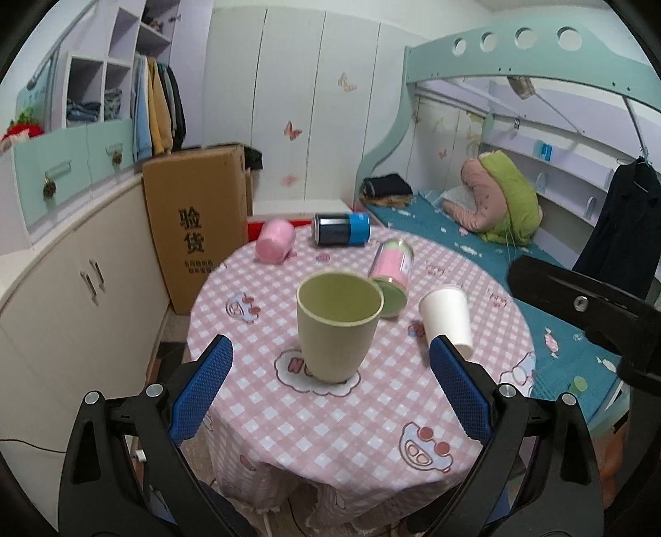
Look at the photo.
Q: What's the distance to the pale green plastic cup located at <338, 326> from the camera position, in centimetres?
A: 19.5 centimetres
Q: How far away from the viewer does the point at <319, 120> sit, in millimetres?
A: 1515 millimetres
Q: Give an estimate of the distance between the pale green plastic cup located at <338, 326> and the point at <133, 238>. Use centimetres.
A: 102.6 centimetres
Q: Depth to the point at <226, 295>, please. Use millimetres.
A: 366 millimetres
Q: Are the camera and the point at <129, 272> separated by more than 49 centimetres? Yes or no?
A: Yes
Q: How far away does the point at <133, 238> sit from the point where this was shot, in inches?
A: 31.5 inches
